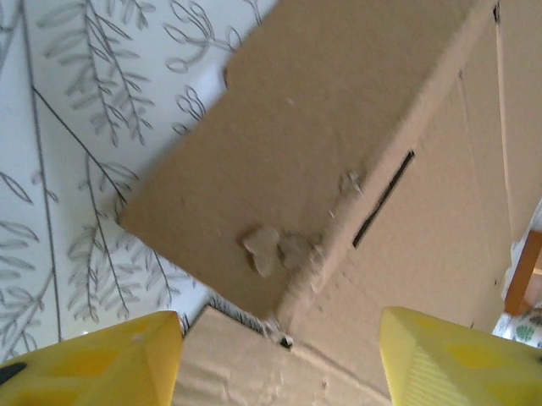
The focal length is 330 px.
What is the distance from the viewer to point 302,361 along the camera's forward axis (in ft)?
0.529

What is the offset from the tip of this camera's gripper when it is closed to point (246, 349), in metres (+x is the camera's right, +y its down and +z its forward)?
(-0.013, 0.025, 0.038)

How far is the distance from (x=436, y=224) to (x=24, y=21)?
0.224 metres

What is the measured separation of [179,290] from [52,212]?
4.4cm

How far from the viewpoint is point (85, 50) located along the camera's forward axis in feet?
0.237

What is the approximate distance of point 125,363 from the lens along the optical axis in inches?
2.52

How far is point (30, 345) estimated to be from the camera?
0.081 meters

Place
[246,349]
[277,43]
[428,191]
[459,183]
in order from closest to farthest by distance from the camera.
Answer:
[277,43] < [246,349] < [428,191] < [459,183]

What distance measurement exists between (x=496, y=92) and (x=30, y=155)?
0.267 metres

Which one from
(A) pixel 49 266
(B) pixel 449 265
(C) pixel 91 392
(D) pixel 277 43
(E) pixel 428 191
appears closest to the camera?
(C) pixel 91 392

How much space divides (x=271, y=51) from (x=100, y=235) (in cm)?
7.3

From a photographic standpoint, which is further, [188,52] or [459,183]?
[459,183]

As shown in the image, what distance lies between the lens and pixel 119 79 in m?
0.078

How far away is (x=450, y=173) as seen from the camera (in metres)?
0.210

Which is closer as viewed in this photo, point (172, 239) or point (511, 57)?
point (172, 239)

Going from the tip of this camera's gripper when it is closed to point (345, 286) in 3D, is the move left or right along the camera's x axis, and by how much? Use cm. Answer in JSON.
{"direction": "right", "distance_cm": 3.5}

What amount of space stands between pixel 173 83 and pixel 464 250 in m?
0.270

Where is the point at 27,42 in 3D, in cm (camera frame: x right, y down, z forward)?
(-5.0, -3.2, 6.6)

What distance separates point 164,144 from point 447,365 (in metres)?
0.082

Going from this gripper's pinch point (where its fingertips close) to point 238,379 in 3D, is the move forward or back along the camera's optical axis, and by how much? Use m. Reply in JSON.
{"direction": "forward", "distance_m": 0.040}

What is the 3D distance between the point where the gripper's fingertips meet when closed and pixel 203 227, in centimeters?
3.6

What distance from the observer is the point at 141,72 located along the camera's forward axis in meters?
0.081

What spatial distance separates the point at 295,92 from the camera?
11.0 centimetres

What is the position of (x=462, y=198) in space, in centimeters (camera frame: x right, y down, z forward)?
(13.6, -0.4, 23.6)

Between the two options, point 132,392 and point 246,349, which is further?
point 246,349

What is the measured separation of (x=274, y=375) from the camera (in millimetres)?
149

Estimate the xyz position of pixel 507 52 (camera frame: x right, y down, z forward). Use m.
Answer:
(0.158, -0.102, 0.220)
